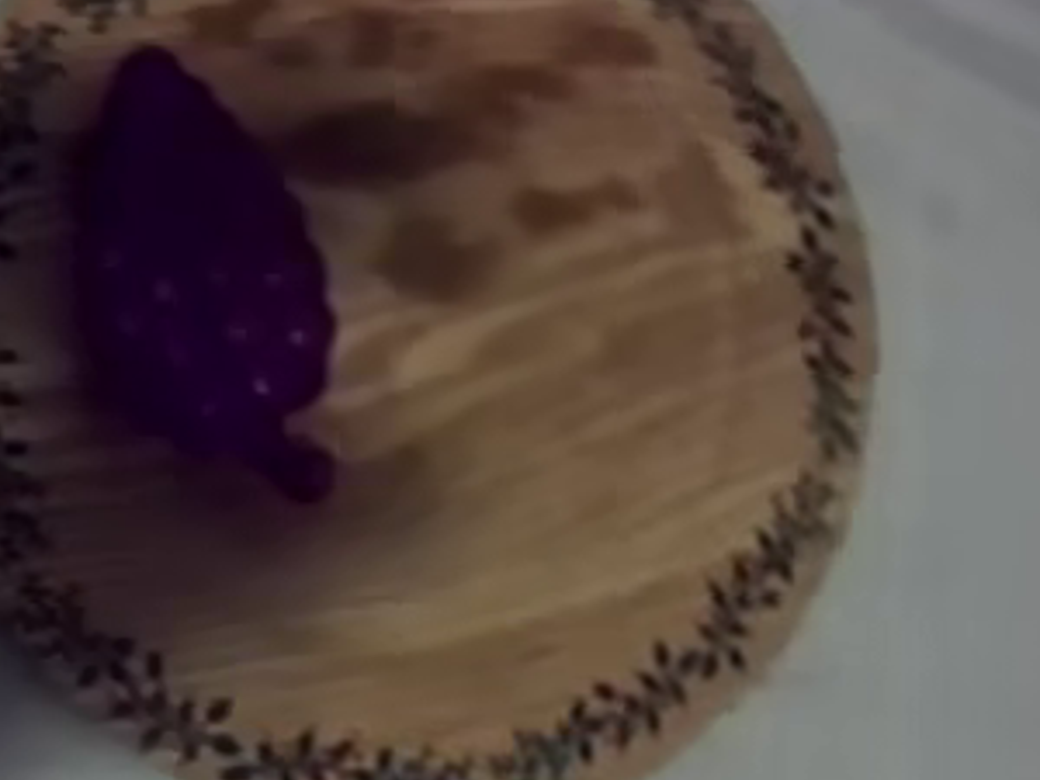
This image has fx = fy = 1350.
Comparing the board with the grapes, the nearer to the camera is the grapes.
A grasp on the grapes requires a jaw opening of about 6 cm.
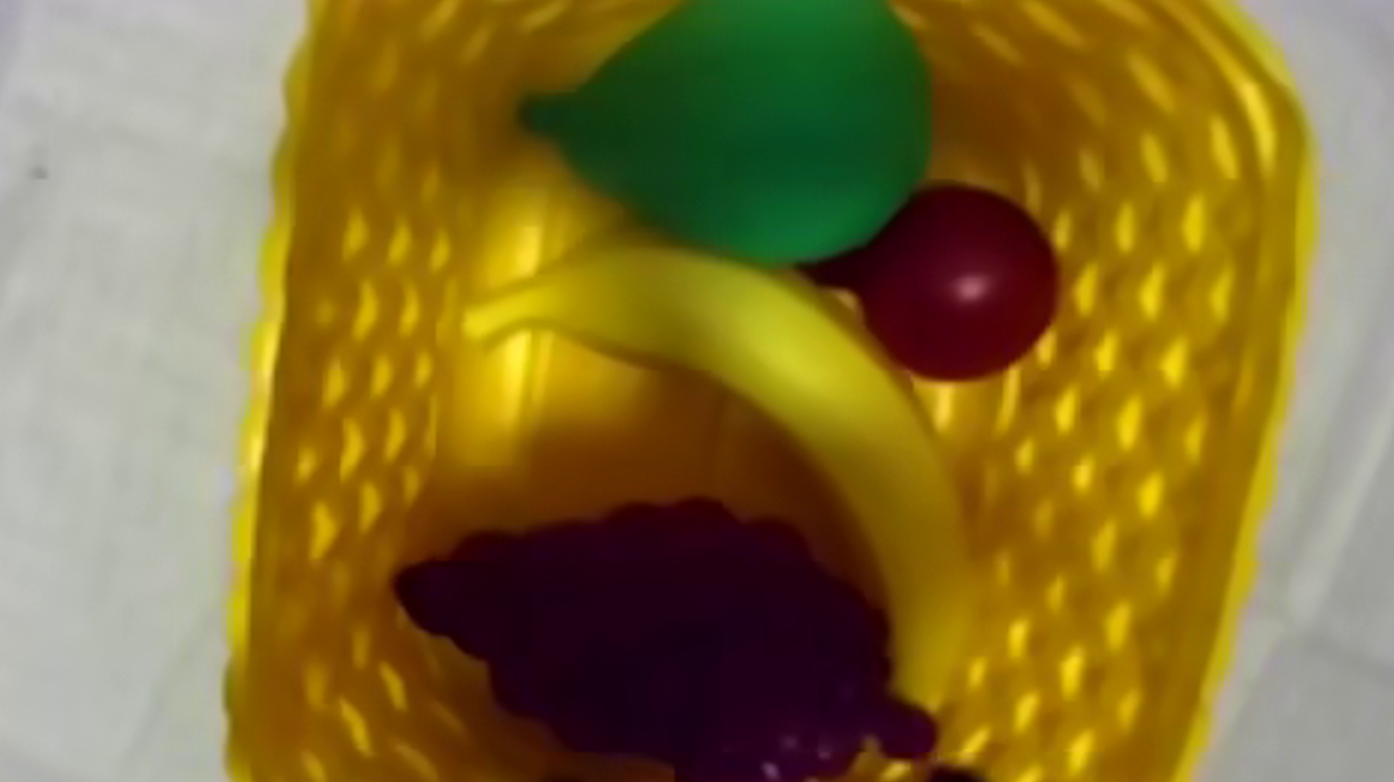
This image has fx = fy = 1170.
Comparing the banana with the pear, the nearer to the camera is the pear.
